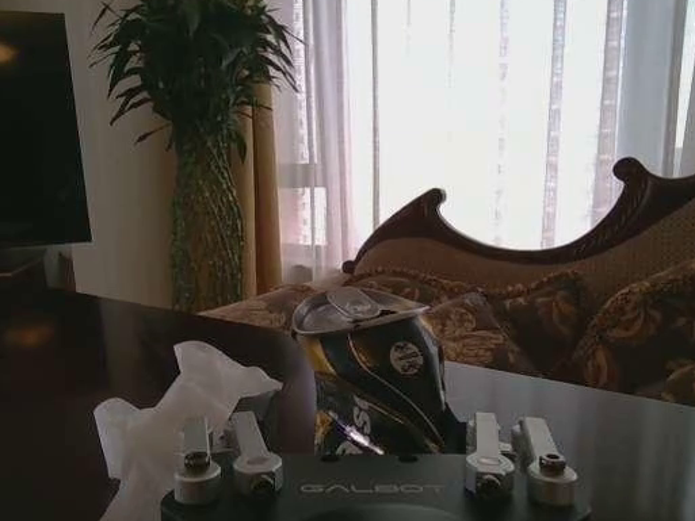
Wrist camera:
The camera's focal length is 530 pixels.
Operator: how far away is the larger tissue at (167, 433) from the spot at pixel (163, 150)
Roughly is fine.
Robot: 273 centimetres.
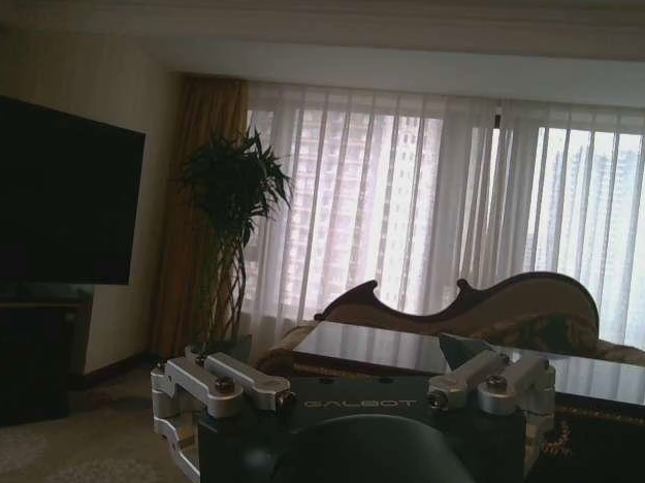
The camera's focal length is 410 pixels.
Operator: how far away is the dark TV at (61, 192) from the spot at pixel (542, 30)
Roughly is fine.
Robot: 268 centimetres.
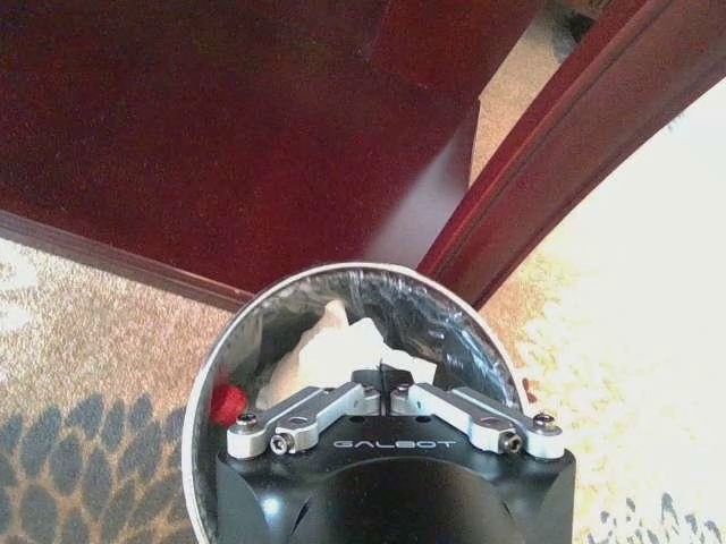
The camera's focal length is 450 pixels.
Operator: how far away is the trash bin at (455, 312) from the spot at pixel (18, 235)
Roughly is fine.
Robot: 48 centimetres.
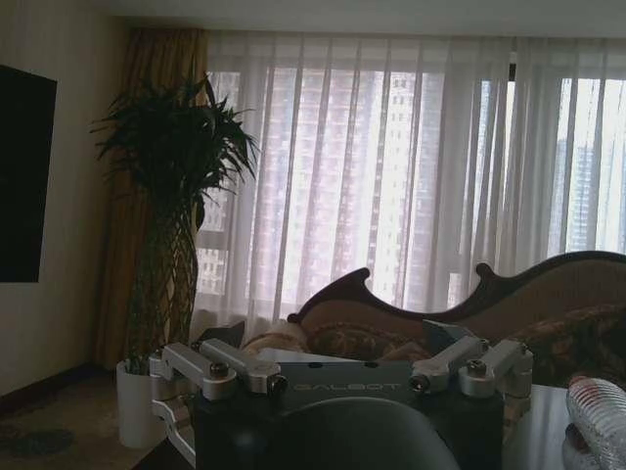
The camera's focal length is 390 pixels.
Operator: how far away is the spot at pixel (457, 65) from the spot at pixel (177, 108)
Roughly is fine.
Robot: 168 centimetres.
